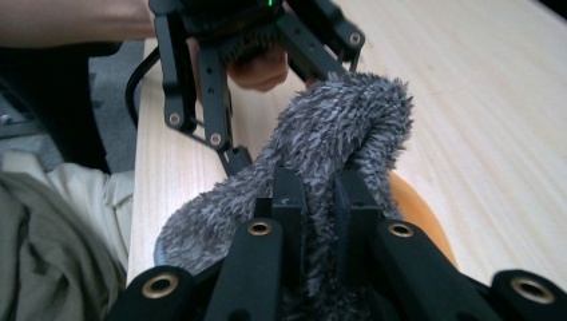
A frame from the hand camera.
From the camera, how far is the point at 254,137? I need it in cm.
28.3
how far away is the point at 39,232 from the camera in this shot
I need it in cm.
27.2
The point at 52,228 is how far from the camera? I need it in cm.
27.7
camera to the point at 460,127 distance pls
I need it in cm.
30.0
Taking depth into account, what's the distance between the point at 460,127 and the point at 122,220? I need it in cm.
37.1
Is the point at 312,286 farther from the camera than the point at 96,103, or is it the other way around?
point at 96,103
